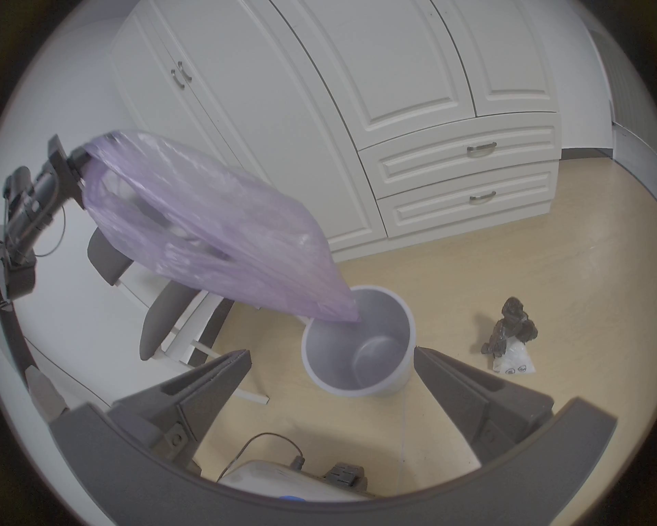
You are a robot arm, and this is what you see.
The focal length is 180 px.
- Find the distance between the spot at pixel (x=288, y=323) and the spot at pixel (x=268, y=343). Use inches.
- My estimate is 5.0 inches.
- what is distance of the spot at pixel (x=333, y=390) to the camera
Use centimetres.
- That's 25.4 centimetres.
